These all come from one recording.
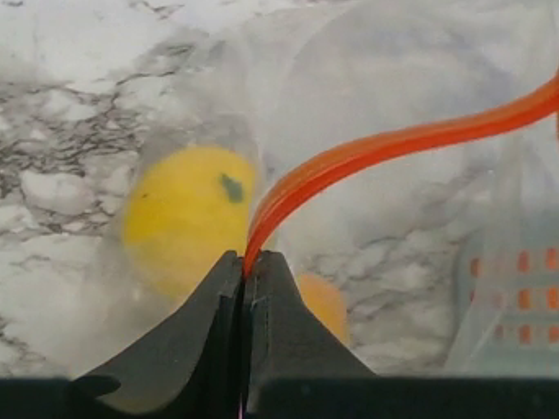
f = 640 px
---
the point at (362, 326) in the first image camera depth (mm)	422
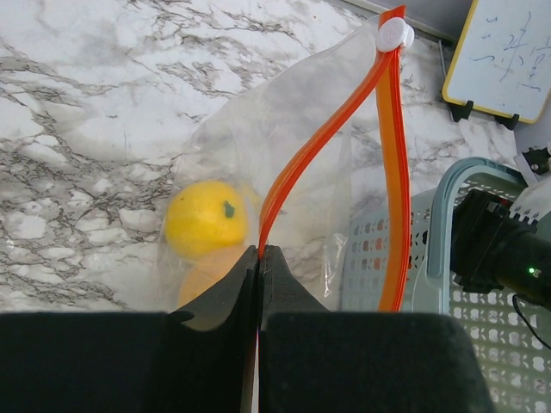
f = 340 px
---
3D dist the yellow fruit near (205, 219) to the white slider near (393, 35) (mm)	206
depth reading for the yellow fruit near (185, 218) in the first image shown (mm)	309
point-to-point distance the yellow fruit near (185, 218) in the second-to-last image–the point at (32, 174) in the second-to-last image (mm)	98
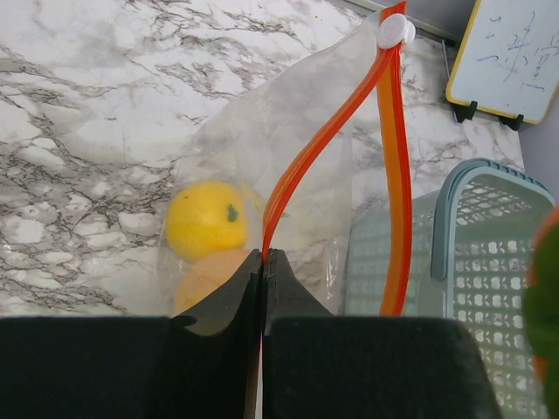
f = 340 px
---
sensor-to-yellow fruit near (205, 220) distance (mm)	295
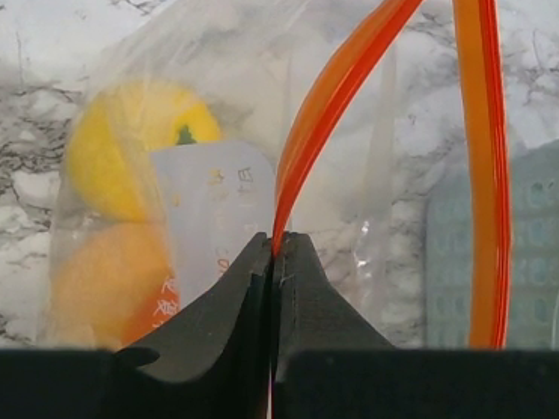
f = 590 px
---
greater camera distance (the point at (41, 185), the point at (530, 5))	point at (530, 5)
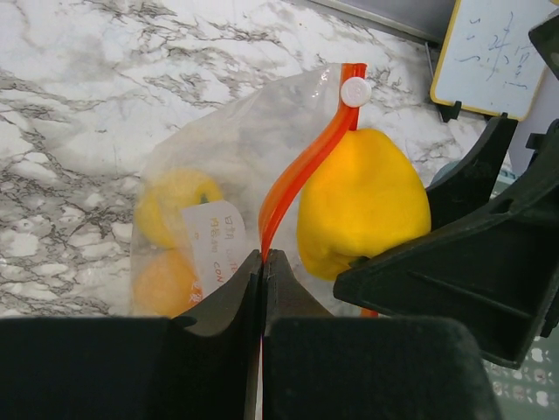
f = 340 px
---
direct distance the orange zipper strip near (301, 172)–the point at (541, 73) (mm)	785
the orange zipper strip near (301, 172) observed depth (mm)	145
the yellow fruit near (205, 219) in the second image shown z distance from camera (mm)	297
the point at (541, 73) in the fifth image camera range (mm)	680
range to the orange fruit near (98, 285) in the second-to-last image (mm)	325
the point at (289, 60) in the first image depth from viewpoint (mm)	429
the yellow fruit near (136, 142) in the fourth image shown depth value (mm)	311
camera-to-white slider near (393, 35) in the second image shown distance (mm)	151
